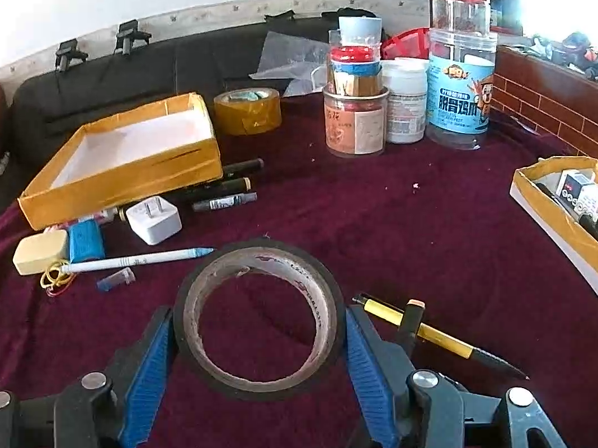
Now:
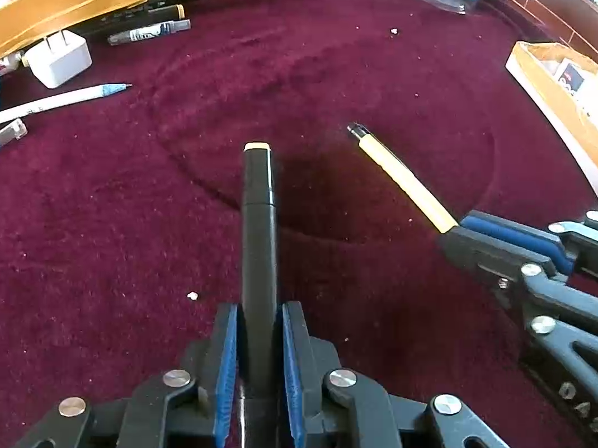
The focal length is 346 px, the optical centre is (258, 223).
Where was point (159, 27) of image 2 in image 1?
[233, 198]
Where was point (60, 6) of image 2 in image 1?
[153, 177]
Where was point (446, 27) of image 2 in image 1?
[459, 169]
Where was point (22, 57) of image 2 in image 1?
[119, 212]
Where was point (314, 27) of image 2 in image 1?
[352, 193]
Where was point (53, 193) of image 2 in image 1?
hidden
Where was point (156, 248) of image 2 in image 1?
[248, 368]
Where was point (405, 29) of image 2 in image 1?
[424, 182]
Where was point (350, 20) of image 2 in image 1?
[380, 182]
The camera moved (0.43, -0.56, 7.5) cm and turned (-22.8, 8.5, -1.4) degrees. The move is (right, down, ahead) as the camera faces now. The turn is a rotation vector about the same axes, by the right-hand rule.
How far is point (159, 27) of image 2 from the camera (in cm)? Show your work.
Same point in image 1: (233, 198)
Lens distortion: too large to triangulate
Depth by eye ≈ 23.1 cm
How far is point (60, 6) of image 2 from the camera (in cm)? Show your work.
Same point in image 1: (153, 177)
Lens distortion: too large to triangulate
Depth by eye ≈ 19.2 cm
